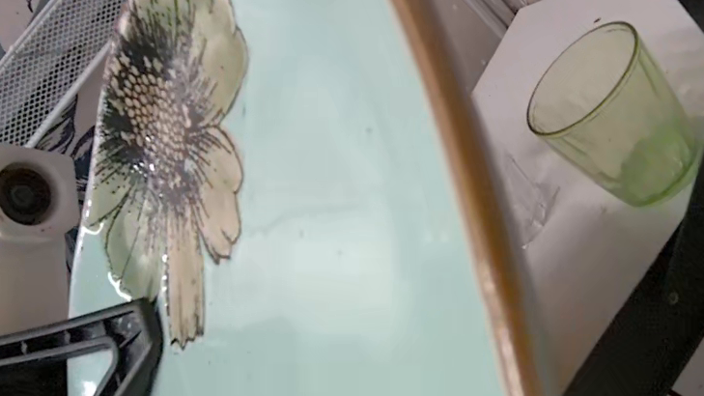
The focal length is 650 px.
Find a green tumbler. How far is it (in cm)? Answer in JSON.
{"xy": [614, 116], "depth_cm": 37.3}
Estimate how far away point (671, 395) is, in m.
0.312
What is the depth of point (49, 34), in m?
0.565
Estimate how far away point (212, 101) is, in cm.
13.8
